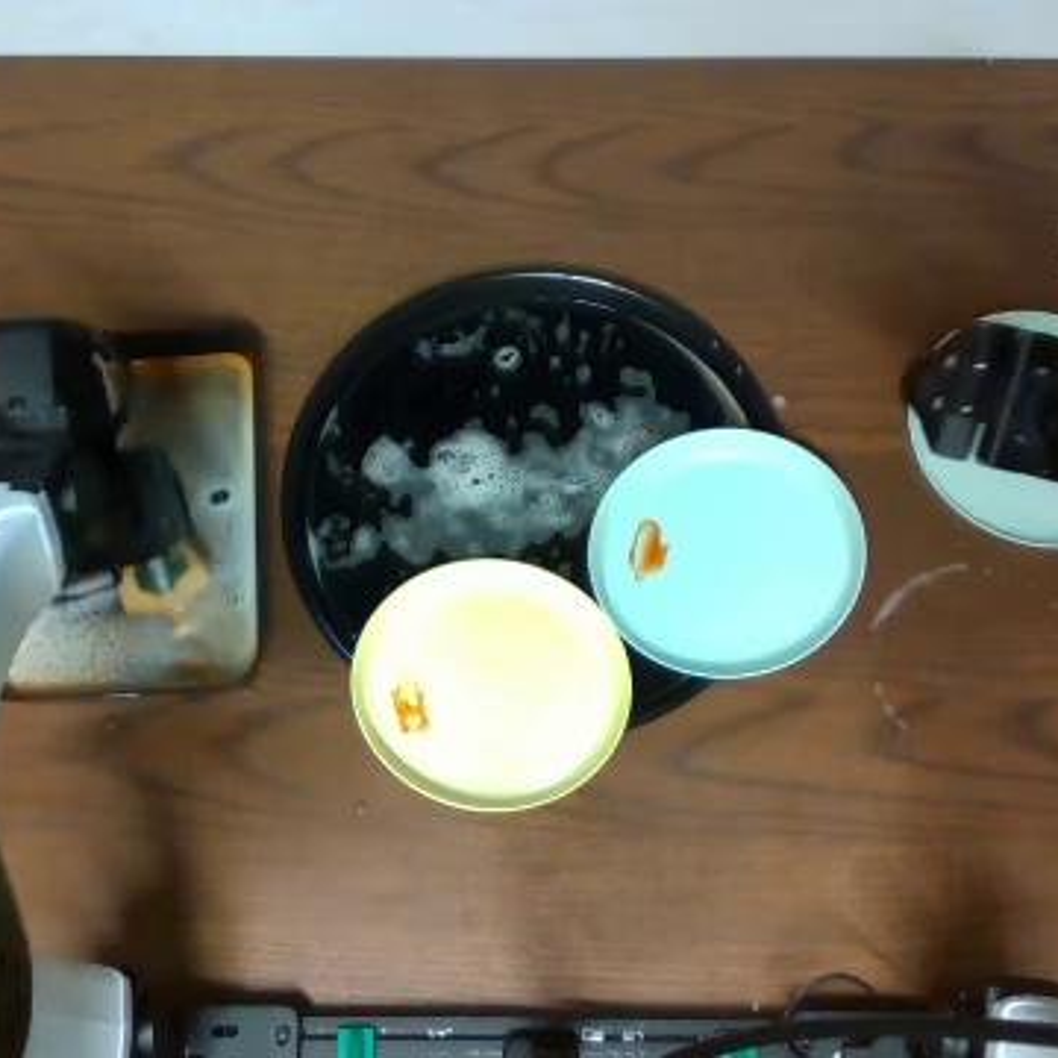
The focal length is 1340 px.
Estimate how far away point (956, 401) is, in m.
0.648
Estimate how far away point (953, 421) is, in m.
0.651
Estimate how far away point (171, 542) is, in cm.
80.9
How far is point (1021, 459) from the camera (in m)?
0.635
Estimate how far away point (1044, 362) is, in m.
0.627
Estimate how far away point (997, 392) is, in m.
0.647
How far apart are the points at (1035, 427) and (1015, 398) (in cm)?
2.0
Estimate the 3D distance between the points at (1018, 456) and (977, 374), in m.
0.044
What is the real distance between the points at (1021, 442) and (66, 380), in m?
0.482
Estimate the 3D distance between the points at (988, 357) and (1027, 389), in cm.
2.5
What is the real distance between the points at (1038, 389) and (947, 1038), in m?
0.340
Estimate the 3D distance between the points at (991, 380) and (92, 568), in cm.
51.5
